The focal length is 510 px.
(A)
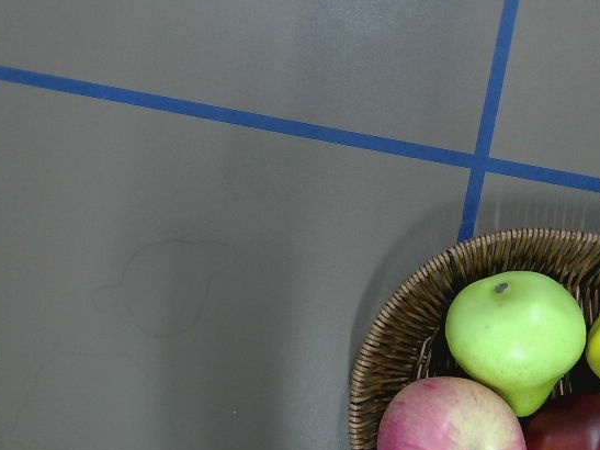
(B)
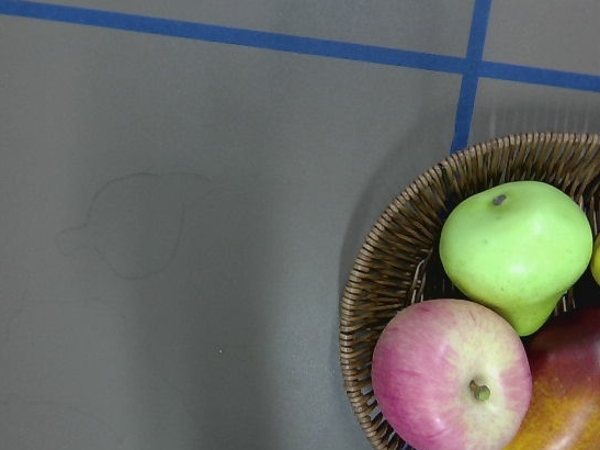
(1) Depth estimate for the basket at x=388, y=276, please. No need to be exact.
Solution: ~31cm
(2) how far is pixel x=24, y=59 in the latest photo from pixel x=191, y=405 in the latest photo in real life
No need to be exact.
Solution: ~25cm
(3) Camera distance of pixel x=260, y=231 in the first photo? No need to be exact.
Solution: ~36cm
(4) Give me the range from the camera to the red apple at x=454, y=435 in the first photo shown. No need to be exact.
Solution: ~28cm
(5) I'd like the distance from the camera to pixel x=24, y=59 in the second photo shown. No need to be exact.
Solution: ~32cm
